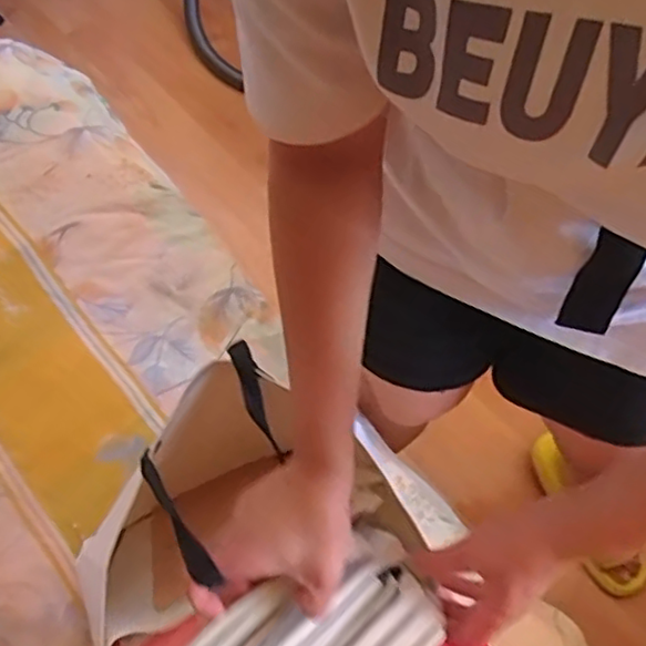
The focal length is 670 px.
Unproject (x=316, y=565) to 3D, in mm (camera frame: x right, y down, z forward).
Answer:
(-7, 162, 474)

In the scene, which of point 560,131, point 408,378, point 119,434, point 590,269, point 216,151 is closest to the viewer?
point 560,131

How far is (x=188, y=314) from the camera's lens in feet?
2.928

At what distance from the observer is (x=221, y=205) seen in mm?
1595

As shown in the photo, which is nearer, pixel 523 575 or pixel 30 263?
pixel 523 575

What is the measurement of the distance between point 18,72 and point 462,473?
3.577 ft

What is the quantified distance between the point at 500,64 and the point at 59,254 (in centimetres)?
74.7

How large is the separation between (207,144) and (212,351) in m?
0.959

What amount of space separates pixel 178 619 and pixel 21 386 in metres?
0.435

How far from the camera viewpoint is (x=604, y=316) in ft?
1.608

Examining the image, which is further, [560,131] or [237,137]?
[237,137]

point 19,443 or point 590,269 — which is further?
point 19,443

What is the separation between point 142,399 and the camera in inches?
32.03

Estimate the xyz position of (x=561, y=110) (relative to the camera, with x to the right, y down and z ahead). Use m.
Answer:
(0.092, -0.084, 0.270)

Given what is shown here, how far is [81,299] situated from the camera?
2.836ft

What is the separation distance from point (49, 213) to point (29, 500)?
15.23 inches

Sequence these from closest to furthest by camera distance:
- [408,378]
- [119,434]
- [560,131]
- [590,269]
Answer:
1. [560,131]
2. [590,269]
3. [408,378]
4. [119,434]

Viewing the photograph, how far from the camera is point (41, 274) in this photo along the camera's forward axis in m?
0.852

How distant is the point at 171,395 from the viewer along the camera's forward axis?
2.705ft

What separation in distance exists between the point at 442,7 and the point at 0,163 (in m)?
0.852

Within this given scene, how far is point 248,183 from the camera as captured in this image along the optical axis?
1630 millimetres

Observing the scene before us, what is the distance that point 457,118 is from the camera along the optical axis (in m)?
0.297

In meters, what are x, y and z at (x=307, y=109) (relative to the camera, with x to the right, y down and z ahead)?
(-0.009, -0.124, 0.381)
